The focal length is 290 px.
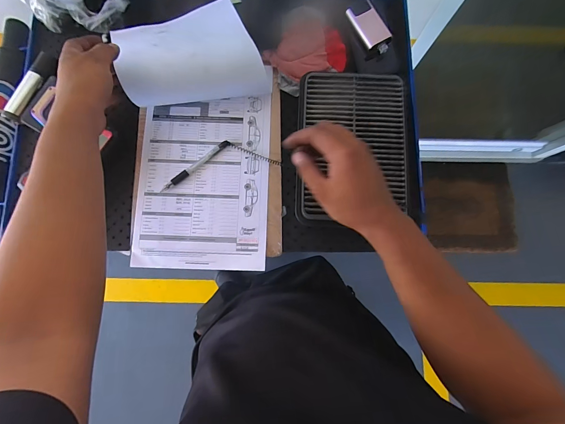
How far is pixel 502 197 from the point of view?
141.6 centimetres

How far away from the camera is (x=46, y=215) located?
26.8cm

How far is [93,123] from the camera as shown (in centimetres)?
33.2

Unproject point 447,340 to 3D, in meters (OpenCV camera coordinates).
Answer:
(0.176, 0.137, 0.316)

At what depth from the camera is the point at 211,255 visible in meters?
0.45

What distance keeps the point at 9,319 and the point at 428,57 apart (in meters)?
2.02

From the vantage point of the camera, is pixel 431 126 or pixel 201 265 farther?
pixel 431 126

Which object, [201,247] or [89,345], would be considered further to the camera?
[201,247]

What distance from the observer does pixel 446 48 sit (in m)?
1.60

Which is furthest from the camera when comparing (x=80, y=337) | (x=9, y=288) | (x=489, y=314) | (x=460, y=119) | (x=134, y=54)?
(x=460, y=119)

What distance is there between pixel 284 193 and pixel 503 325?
314 mm

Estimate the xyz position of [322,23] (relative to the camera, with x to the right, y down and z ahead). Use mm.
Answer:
(69, -326, 497)

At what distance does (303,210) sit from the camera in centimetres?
42.2

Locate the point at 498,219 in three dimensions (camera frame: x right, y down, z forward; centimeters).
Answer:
(104.7, 3.5, 143.6)

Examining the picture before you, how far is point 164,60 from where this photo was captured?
426 millimetres

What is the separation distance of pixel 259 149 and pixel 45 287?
0.33 metres

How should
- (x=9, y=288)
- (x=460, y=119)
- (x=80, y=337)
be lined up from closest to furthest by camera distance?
(x=9, y=288) → (x=80, y=337) → (x=460, y=119)

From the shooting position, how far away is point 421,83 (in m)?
1.73

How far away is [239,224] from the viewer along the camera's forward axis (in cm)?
46.2

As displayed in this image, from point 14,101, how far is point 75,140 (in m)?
0.26

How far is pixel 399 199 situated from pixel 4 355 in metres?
0.45

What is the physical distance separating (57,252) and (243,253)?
243mm

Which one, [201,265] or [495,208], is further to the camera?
[495,208]
